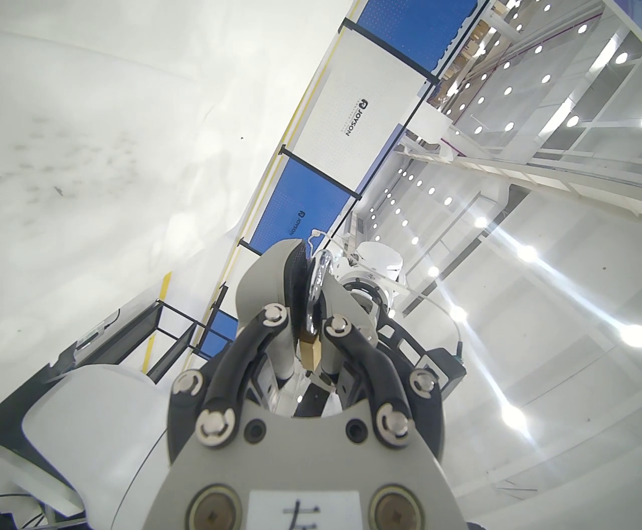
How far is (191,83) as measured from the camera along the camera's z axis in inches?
8.66

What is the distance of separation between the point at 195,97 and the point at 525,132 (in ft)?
19.406

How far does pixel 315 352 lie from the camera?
12.7 cm

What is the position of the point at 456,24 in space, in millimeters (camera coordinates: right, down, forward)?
(1499, -2524, 2279)

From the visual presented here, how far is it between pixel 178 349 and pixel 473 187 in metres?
5.937

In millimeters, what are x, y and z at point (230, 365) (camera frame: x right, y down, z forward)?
(-25, 31, 73)

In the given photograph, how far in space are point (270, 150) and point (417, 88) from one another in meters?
2.963

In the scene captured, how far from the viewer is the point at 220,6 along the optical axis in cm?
19.1

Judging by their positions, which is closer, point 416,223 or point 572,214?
point 572,214

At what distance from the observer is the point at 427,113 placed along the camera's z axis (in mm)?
4412

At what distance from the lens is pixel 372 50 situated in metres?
2.520

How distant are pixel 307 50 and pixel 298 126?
294.5 cm

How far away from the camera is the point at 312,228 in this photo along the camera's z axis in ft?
11.877

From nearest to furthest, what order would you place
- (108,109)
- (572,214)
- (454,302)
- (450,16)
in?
(108,109), (450,16), (572,214), (454,302)

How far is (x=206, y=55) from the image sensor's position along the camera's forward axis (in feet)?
0.709

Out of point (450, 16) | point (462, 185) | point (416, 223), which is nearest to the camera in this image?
point (450, 16)

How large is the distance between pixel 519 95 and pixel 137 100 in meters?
6.730

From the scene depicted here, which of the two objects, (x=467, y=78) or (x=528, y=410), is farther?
(x=467, y=78)

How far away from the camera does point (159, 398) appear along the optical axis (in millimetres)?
437

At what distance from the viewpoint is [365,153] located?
302.0cm

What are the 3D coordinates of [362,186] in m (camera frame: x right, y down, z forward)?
(0.671, -1.072, 3.245)

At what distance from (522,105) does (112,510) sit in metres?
6.745

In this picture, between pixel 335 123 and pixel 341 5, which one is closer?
pixel 341 5
